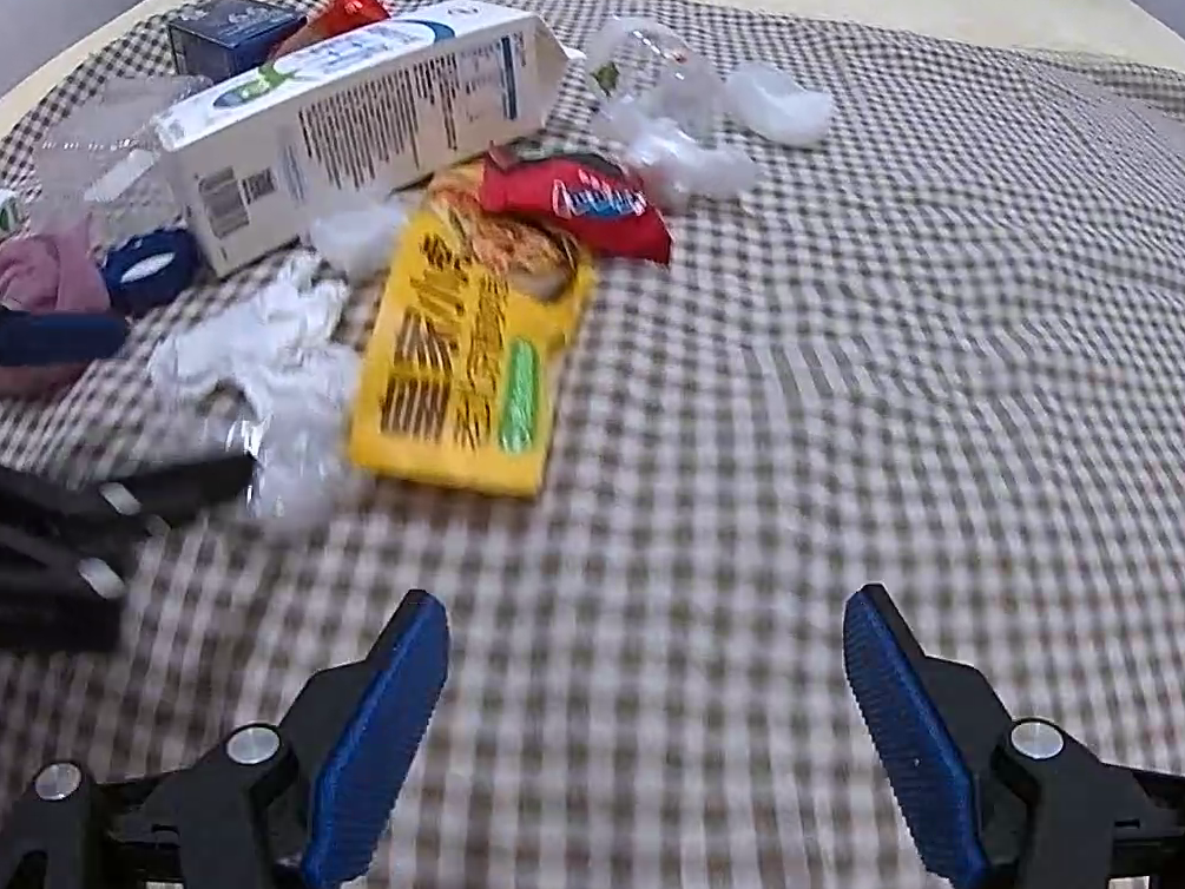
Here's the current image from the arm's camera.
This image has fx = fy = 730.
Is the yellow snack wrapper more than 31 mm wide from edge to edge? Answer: Yes.
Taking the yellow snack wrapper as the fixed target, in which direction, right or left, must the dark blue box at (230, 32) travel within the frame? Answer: Right.
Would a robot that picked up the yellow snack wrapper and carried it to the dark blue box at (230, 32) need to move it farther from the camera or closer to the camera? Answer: Farther.
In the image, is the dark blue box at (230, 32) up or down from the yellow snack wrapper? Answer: Up.
